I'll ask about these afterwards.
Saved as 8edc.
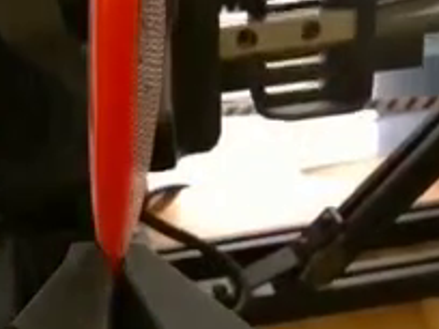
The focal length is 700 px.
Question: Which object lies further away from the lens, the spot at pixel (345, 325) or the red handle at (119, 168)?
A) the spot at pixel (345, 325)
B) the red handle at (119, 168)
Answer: A

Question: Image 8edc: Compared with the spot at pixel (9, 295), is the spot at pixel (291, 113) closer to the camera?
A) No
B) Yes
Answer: B

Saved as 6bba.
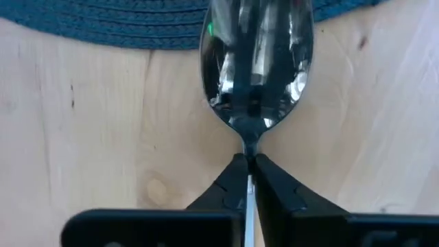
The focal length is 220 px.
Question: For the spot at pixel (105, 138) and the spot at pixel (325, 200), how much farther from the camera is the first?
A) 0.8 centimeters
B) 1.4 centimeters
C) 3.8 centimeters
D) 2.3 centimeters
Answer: C

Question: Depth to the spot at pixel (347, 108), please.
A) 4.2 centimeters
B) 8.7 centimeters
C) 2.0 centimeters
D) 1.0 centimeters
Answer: B

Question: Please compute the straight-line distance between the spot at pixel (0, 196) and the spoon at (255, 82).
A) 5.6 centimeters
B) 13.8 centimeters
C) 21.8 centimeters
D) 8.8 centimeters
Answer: B

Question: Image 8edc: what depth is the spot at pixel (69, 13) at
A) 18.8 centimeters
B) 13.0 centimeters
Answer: A

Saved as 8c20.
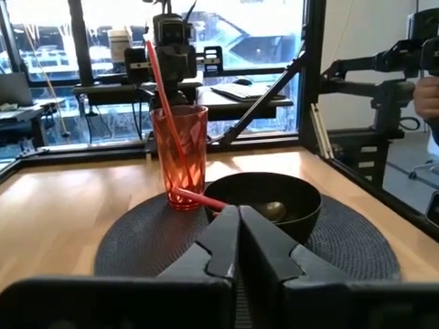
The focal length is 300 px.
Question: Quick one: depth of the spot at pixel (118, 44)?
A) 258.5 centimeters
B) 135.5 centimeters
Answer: B

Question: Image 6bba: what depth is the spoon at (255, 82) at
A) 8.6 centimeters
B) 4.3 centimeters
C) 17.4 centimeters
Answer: A

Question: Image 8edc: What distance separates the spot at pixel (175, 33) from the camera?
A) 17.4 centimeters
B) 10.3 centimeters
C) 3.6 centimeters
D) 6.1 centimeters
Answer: A

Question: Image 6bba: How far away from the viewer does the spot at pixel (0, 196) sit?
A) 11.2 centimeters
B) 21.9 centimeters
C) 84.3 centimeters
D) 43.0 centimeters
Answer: A

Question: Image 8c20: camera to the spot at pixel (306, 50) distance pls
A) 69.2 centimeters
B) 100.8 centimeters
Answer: A

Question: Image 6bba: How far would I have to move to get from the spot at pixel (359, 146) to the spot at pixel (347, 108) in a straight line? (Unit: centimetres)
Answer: 1.7 centimeters

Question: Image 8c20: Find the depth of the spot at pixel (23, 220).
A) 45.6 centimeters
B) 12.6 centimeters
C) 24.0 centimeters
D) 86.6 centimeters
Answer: A

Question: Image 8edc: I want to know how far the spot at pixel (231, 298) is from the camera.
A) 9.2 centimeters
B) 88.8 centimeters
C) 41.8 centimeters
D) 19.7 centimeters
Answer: C

